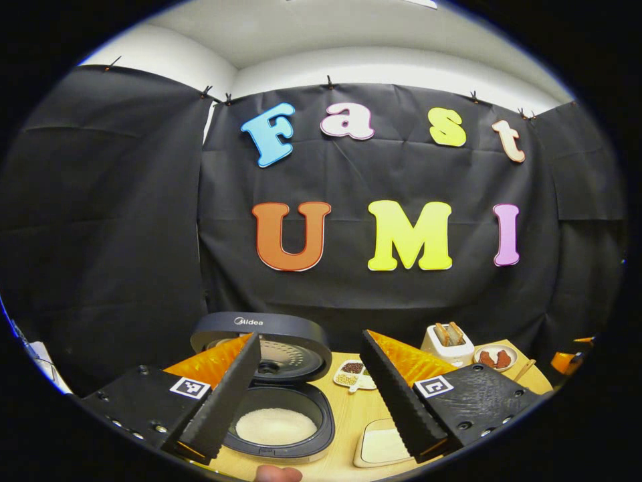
What depth would a depth sensor at the camera report for pixel <233, 263>?
(A) 81.3 cm
(B) 117.6 cm
A
From where this photo was taken, how far away is pixel <473, 341>?
(A) 6.7 cm
(B) 14.3 cm
(C) 30.4 cm
(D) 64.5 cm
D
How far does the camera sit from pixel <467, 294>?
(A) 68.9 cm
(B) 109.4 cm
(C) 43.4 cm
(D) 173.7 cm
A
Which one is closer to the lens, pixel <144, 204> or pixel <429, 176>, in this image?
(A) pixel <429, 176>
(B) pixel <144, 204>
B
Checking: how far is pixel <459, 264> from my camera right now?
(A) 158.4 cm
(B) 32.8 cm
(C) 348.2 cm
(D) 72.0 cm
D
What's the camera depth reading for pixel <219, 293>?
(A) 155.3 cm
(B) 83.5 cm
(C) 288.9 cm
(D) 44.9 cm
B
Report the point-to-point distance between pixel <459, 264> and pixel <144, 204>.
(A) 58.3 cm
(B) 122.6 cm
(C) 257.8 cm
(D) 542.3 cm
B
